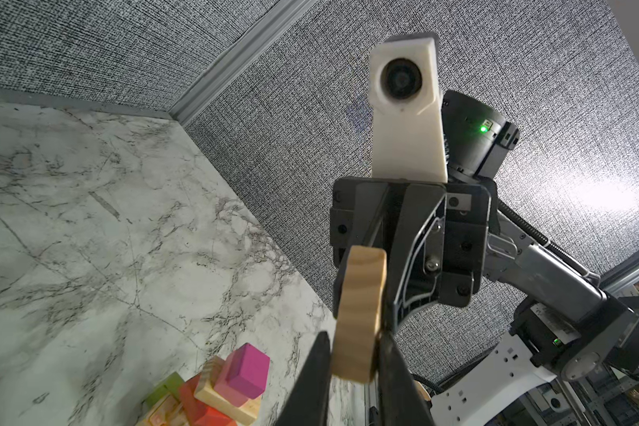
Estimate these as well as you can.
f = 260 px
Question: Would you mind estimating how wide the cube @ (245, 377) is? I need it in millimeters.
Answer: 34 mm

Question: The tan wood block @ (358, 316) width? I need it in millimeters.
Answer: 14 mm

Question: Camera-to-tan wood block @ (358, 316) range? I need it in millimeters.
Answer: 87 mm

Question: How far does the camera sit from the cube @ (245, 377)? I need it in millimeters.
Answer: 218 mm

